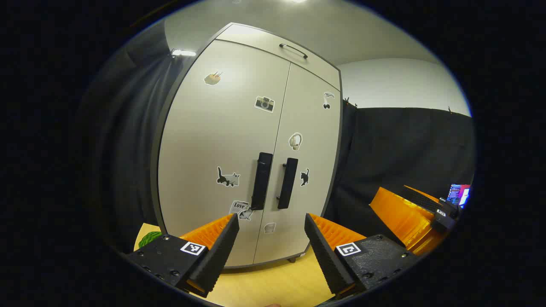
**Question:** Estimate how far from the lens point (289, 79) is. I need it in cm.
**Answer:** Roughly 33.7 centimetres

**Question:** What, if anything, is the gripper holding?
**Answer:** The gripper is not holding anything.

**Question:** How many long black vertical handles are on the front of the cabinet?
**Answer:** Two handles

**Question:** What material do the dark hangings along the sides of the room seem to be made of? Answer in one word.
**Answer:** Fabric

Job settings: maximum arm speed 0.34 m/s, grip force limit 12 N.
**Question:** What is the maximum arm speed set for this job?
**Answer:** 0.34 m/s

**Question:** In this picture, how far from the camera is the pale grey double-door shoe cabinet @ (239, 140)? I need it in cm.
**Answer:** Roughly 28.1 centimetres

